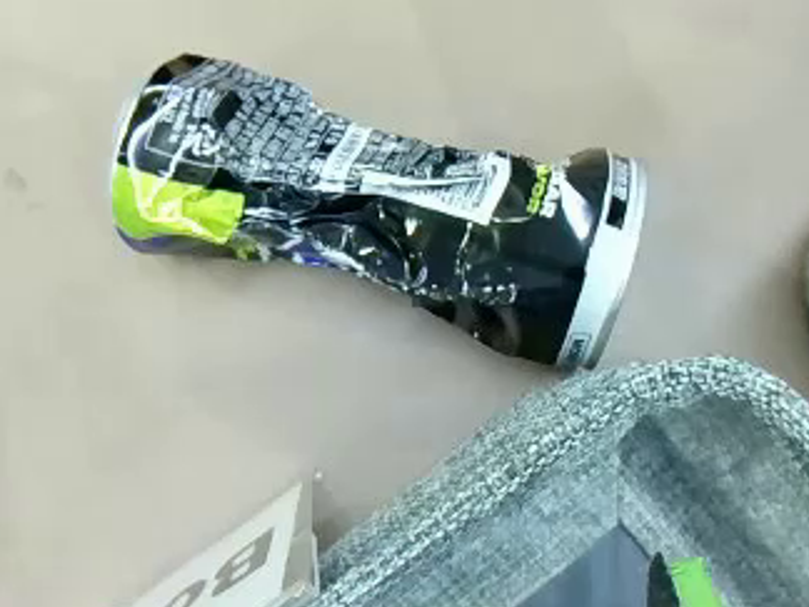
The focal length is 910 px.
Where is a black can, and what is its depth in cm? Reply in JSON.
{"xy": [378, 208], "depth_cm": 20.9}
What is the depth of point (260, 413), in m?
0.254
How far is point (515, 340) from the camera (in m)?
0.209
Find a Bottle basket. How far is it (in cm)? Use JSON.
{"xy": [603, 435], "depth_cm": 17.3}
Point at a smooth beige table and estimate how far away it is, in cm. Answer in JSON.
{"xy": [56, 58], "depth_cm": 27.6}
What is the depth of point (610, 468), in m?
0.229
